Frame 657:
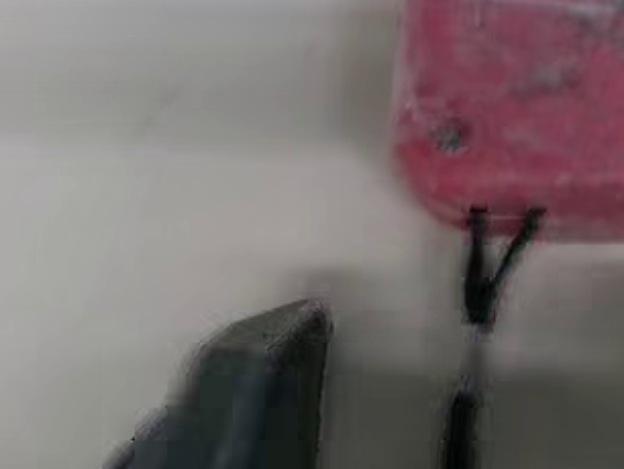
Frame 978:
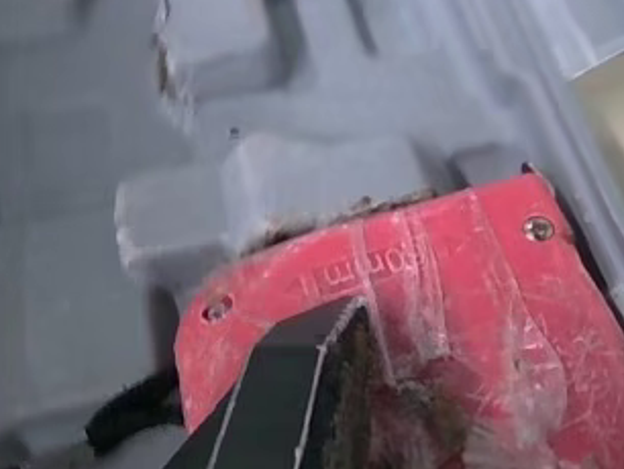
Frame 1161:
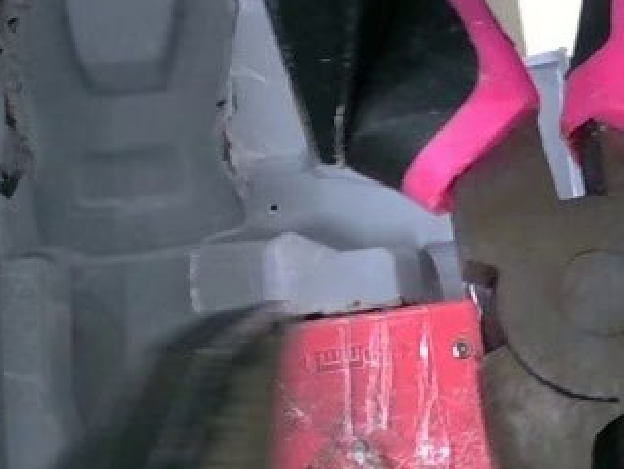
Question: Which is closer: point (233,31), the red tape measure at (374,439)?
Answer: red tape measure at (374,439)

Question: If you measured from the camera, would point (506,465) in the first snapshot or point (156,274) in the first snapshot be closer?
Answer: point (506,465) in the first snapshot

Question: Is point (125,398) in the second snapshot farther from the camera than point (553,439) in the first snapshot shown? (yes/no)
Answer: Yes

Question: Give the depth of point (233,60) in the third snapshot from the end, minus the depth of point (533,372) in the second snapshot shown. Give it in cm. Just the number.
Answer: 3.6

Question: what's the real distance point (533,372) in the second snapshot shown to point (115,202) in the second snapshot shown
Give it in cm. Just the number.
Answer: 7.7

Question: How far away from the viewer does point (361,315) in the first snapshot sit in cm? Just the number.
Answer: 11.0

